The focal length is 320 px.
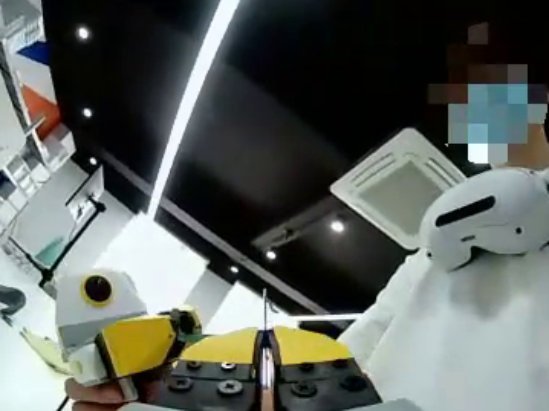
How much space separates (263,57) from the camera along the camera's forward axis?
7.890 feet

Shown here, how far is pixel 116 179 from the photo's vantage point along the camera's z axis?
5177 millimetres

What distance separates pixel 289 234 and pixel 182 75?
95.71 inches

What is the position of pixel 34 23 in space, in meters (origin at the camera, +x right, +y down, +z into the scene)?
(-2.119, -1.560, 1.924)

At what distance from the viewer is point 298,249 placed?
4.59 meters

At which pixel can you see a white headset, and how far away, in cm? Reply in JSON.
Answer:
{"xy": [493, 217], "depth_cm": 25.3}

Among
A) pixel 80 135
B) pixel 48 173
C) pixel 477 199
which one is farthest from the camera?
pixel 80 135

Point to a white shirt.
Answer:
(526, 321)

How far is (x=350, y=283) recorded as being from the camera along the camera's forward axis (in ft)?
15.62

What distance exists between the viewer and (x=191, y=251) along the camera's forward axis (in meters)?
5.91

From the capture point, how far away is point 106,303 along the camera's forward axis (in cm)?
21.6

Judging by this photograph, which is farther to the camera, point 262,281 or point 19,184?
point 262,281

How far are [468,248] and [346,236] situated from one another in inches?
144.21

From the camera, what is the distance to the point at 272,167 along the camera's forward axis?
3.44m

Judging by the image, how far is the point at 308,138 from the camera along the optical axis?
292.5cm

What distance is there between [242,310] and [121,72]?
4.44m

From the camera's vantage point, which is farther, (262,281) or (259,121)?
(262,281)

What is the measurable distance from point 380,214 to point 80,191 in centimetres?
217.9

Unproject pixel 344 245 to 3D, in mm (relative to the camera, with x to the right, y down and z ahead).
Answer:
(894, 512, 4042)
